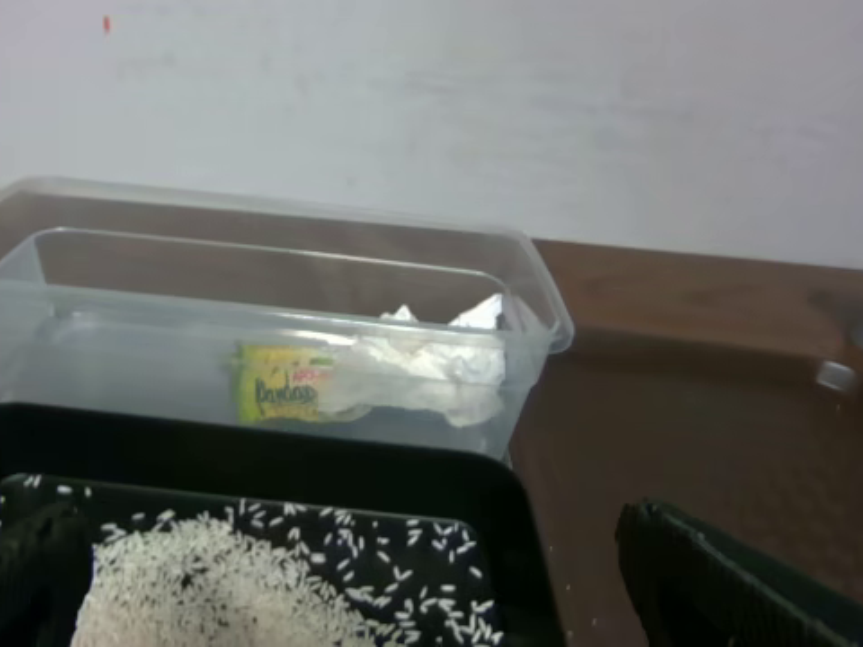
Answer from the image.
Q1. Please estimate the fingertips' distance from the black tray at (x=153, y=464).
Options: 0.110m | 0.224m
A1. 0.224m

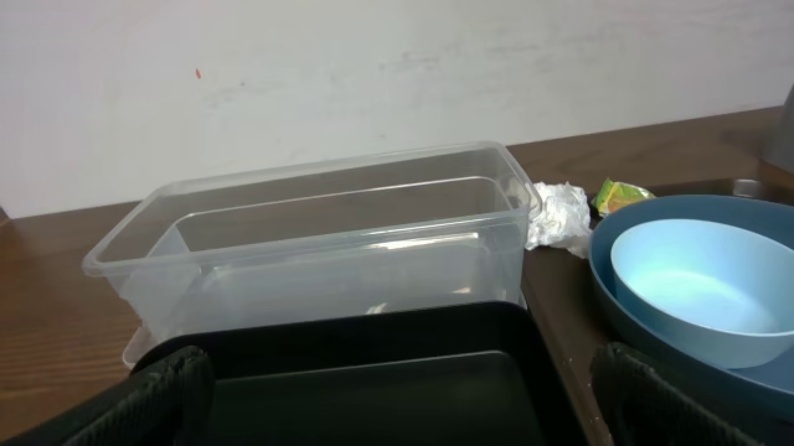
Q2. Please estimate the fingertips' distance from the tissue at (x=561, y=224).
Options: 0.325m | 0.151m
A2. 0.325m

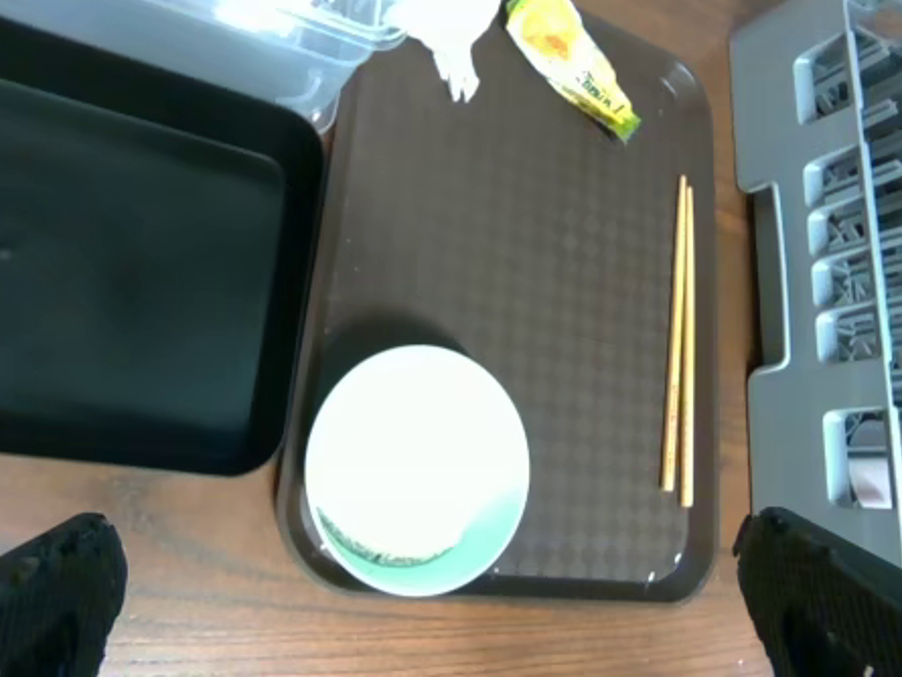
Q3. Please estimate the fingertips' distance from the black tray at (x=49, y=203).
Options: 0.167m | 0.298m
A3. 0.298m

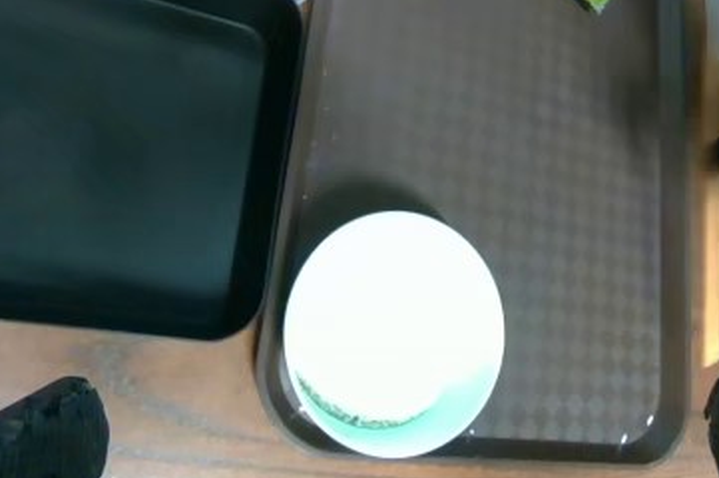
Q4. Please estimate the fingertips' distance from the black tray at (x=28, y=70).
Options: 0.085m | 0.196m | 0.298m | 0.129m
A4. 0.298m

